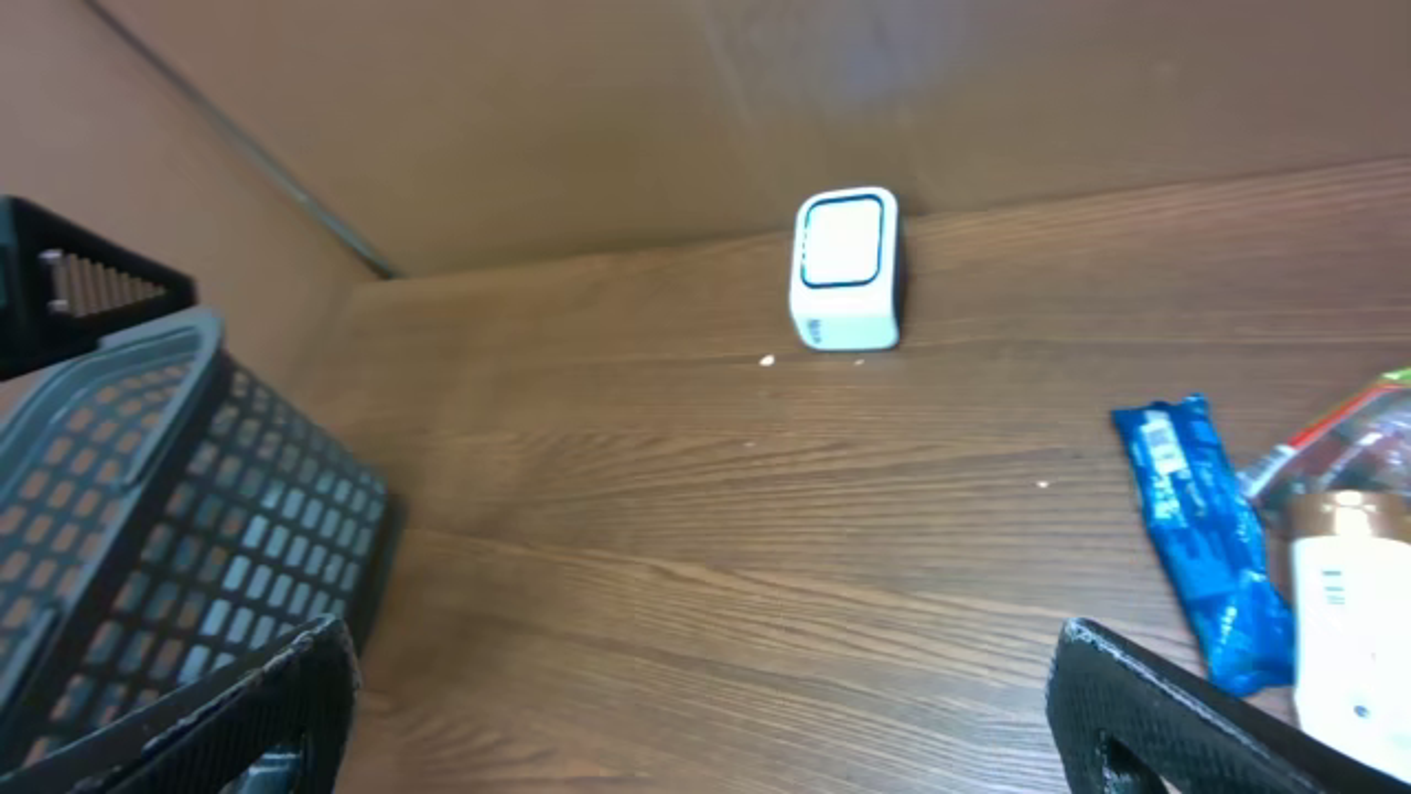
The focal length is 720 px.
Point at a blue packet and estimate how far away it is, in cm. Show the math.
Location: (1198, 514)
Endpoints: (1156, 402), (1263, 687)
Apparent size = √((1263 - 1156)² + (687 - 402)²) = 304 px
Physical size ≈ 18.1 cm
Distance = focal length × physical size / apparent size = 720 × 18.1 / 304 = 42.9 cm
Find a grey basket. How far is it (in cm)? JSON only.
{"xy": [199, 521], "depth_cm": 56.0}
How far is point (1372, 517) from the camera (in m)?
0.365
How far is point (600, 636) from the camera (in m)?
0.603
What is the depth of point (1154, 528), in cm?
45.2
